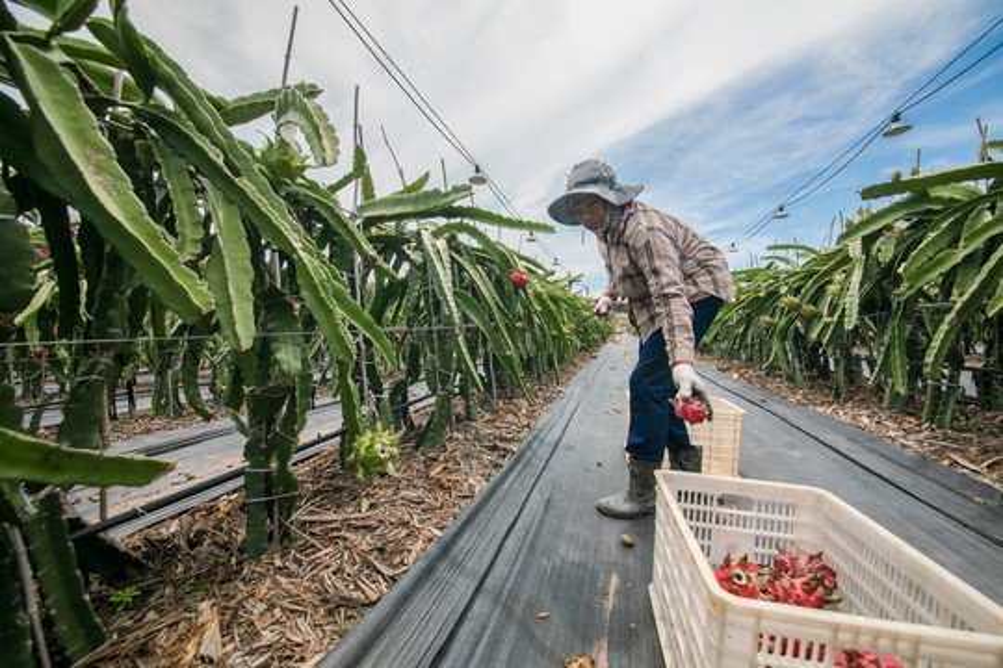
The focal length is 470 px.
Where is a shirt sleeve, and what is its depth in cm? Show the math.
Position in the image: (665, 284)
Edge pixels: (651, 219), (686, 360)
Apparent span = √((686 - 651)² + (360 - 219)²) = 145 px
Physical span ≈ 47.6 cm
Distance from the camera = focal length · physical span / apparent span = 470 · 47.6 / 145 = 154.3 cm
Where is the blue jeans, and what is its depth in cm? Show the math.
Position in the image: (660, 390)
Edge pixels: (639, 459), (693, 303)
Apparent span = √((693 - 639)² + (459 - 303)²) = 165 px
Physical span ≈ 59.9 cm
Distance from the camera = focal length · physical span / apparent span = 470 · 59.9 / 165 = 170.6 cm
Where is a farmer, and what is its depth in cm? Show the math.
Position in the image: (656, 312)
Edge pixels: (612, 167), (652, 509)
Apparent span = √((652 - 612)² + (509 - 167)²) = 344 px
Physical span ≈ 124.7 cm
Distance from the camera = focal length · physical span / apparent span = 470 · 124.7 / 344 = 170.4 cm
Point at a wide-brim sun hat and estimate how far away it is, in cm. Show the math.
Position in the image: (591, 186)
Edge pixels: (547, 208), (639, 184)
Apparent span = √((639 - 547)² + (208 - 184)²) = 95 px
Physical span ≈ 35.0 cm
Distance from the camera = focal length · physical span / apparent span = 470 · 35.0 / 95 = 173.2 cm
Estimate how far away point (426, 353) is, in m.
2.139
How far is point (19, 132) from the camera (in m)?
0.839
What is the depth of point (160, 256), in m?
0.837
